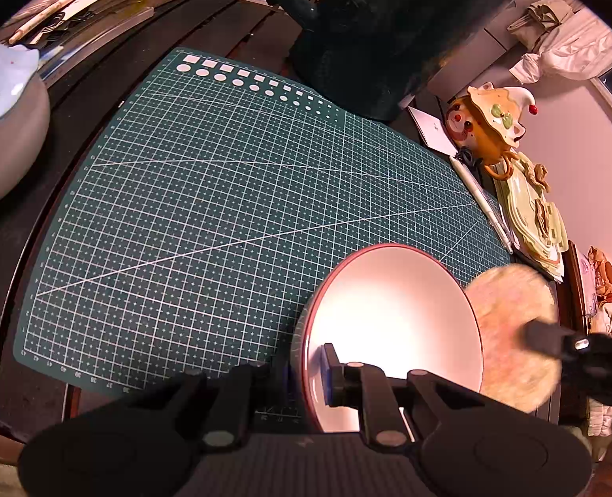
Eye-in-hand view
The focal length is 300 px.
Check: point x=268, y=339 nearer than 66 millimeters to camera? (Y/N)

N

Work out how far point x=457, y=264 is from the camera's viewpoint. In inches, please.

10.2 inches

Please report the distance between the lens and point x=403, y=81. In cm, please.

24.7 centimeters

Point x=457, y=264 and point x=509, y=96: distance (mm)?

255 millimeters

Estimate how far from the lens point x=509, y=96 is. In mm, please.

281 millimeters

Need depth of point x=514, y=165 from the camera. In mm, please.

394 millimeters

